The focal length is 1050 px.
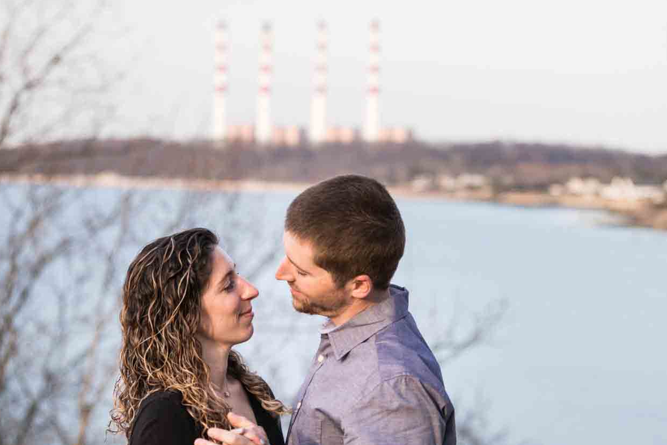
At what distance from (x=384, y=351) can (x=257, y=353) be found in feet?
61.8

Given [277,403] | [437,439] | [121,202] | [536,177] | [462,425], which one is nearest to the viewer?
[437,439]

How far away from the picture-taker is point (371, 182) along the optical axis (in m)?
2.14

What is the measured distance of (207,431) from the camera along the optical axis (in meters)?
1.94

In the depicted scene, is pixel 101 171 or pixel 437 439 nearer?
pixel 437 439

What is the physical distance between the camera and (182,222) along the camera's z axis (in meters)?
19.8

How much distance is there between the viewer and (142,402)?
211 cm

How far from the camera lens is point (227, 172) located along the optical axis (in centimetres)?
2108

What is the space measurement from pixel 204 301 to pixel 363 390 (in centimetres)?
43

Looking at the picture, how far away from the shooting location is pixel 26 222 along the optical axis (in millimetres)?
18462

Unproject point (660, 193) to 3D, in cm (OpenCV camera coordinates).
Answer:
(1789, -162, 5696)

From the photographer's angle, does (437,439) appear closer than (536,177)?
Yes

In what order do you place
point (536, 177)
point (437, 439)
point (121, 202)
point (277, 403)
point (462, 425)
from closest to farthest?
point (437, 439), point (277, 403), point (121, 202), point (462, 425), point (536, 177)

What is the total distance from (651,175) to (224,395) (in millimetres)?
55279

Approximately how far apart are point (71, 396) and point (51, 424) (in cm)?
219

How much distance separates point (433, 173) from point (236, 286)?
104ft

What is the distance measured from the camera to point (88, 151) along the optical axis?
56.4ft

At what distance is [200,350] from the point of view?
2231 mm

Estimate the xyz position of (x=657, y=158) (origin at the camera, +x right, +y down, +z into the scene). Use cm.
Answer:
(1681, -332, 5403)

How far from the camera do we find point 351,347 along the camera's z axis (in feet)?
7.01

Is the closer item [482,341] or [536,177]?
[482,341]

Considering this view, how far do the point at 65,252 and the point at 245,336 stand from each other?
55.8 feet

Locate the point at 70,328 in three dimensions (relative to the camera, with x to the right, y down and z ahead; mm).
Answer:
(-5035, 2036, 20491)
